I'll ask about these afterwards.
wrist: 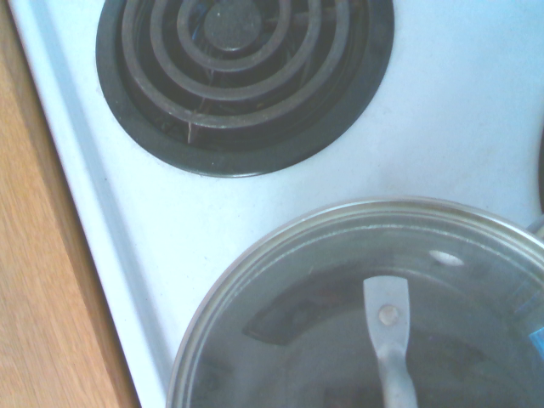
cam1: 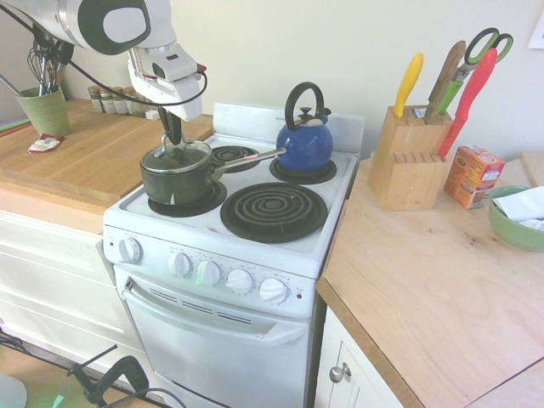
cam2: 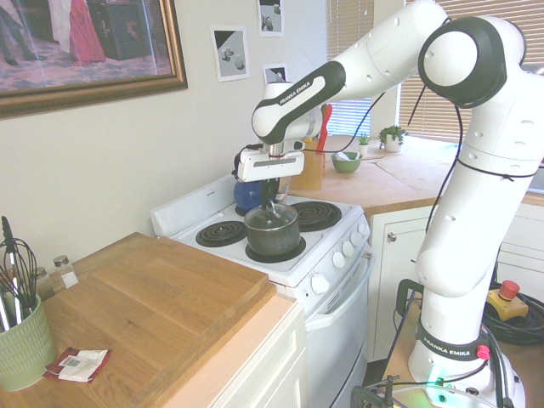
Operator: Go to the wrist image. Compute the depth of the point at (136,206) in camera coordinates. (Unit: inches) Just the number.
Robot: 12.3
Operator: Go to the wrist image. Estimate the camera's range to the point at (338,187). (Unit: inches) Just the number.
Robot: 11.9
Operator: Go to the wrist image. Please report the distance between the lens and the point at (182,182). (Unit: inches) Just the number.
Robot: 12.3
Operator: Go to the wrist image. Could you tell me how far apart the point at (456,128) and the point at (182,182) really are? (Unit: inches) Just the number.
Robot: 6.4
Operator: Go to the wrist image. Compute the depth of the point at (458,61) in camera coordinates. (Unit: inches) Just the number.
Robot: 11.9
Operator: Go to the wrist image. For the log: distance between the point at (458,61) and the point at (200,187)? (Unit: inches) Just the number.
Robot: 6.6
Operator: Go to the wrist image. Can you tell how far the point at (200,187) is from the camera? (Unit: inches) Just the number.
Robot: 12.2
